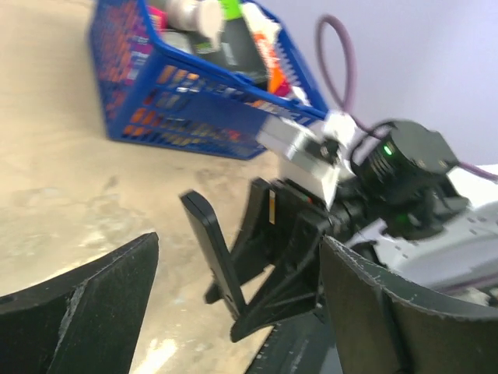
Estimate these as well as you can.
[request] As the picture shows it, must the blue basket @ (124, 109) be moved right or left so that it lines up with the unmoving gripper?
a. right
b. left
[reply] a.
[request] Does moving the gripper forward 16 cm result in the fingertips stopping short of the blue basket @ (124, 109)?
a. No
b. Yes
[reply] b.
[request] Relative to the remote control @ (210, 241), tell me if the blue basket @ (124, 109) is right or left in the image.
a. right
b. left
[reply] b.
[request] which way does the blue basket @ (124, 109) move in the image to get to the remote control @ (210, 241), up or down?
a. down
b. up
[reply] a.
